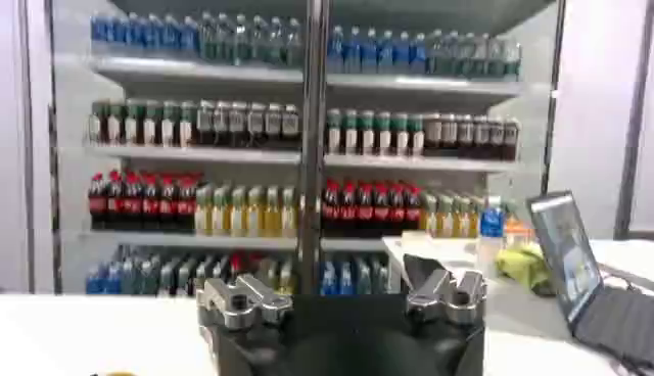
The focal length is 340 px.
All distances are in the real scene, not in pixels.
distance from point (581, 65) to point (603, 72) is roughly 0.15 m
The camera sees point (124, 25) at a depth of 1.01 m.
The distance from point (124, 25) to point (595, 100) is 2.17 m.
